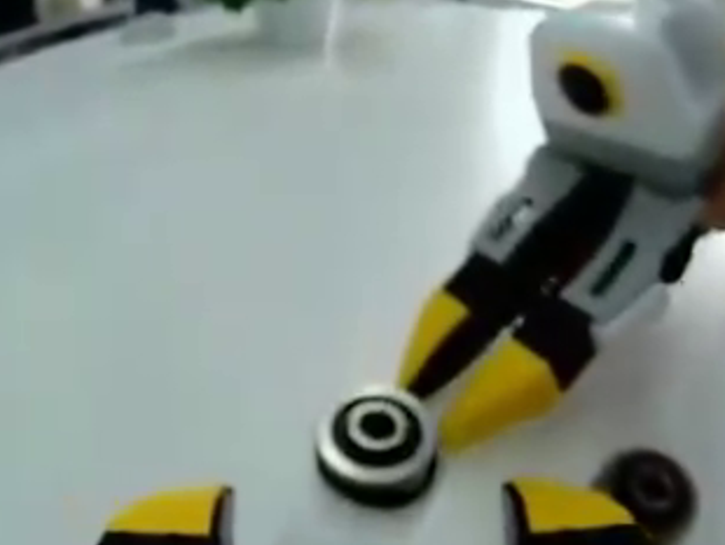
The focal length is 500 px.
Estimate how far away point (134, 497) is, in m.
0.147
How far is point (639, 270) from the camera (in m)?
0.155
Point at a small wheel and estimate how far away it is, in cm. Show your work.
Location: (377, 443)
Edges: (316, 446), (436, 446)
Size in pixels = 436 - 316 = 120 px
True size ≈ 3.9 cm
Depth = focal length × true size / size in pixels = 500 × 3.9 / 120 = 16.2 cm
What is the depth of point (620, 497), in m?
0.134
